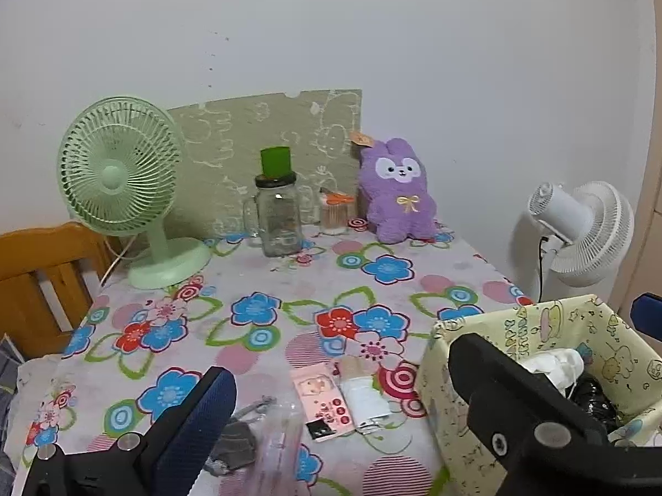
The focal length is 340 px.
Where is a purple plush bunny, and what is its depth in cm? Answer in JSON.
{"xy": [391, 175], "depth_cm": 62.5}
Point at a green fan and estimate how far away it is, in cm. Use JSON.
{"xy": [120, 150], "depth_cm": 34.4}
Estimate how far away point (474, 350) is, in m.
0.086
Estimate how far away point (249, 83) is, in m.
0.550
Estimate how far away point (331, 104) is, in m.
0.619
